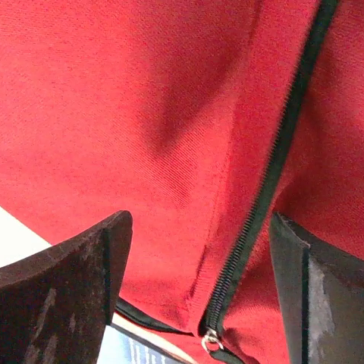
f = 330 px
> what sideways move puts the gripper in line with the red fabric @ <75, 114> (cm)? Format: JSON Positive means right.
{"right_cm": -6.2}
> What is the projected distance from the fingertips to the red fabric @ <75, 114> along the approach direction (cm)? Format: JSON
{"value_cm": 4.7}
